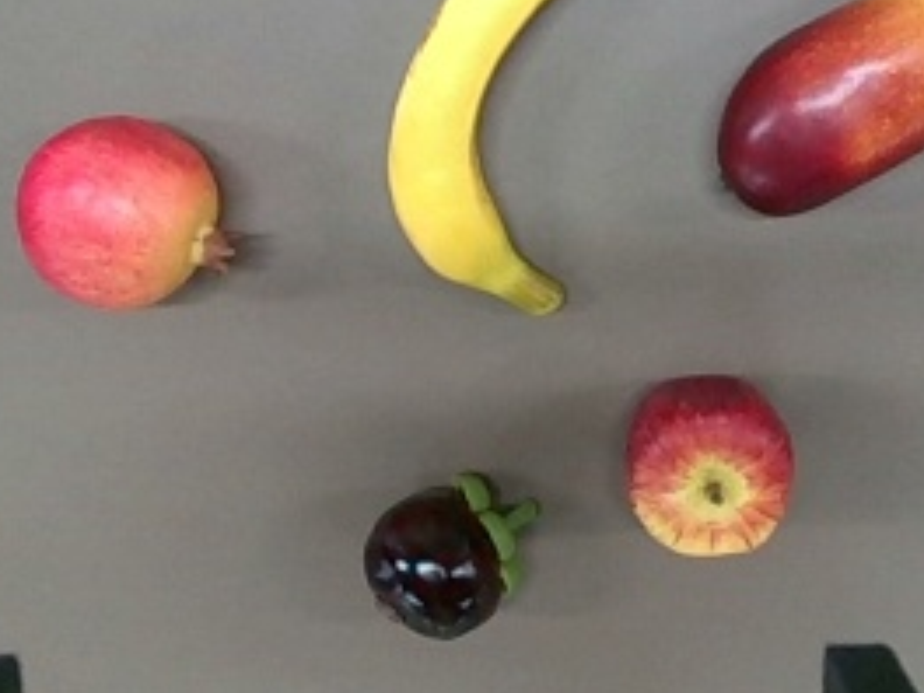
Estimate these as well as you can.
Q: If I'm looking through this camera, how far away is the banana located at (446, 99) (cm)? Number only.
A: 52.9
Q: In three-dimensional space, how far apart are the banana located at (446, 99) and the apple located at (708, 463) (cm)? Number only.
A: 17.4
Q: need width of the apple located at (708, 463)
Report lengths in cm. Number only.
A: 6.4
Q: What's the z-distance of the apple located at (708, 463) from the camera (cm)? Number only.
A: 52.4
